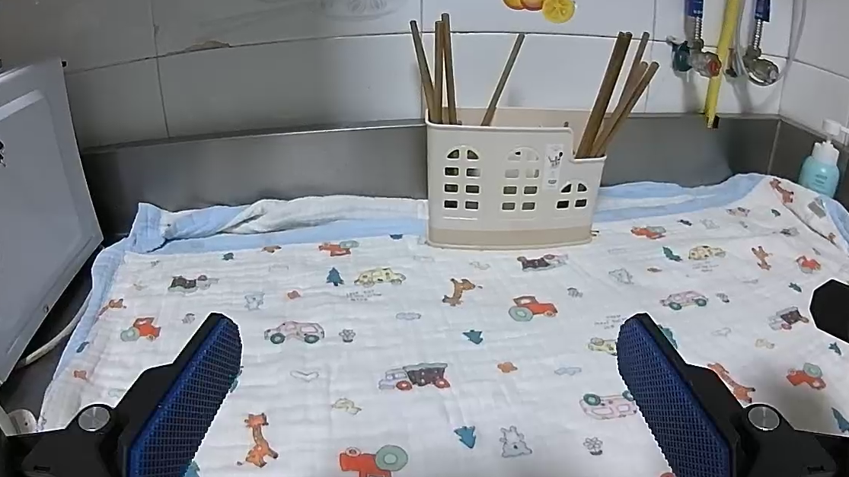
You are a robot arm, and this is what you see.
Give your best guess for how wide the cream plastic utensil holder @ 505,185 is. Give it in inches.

Around 7.5 in across.

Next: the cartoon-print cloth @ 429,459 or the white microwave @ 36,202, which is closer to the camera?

That would be the cartoon-print cloth.

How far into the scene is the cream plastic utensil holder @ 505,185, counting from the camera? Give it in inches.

That's 19.2 in.

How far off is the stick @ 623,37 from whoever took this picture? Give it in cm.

It's 40.0 cm away.

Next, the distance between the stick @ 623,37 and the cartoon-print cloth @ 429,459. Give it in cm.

About 39.1 cm.

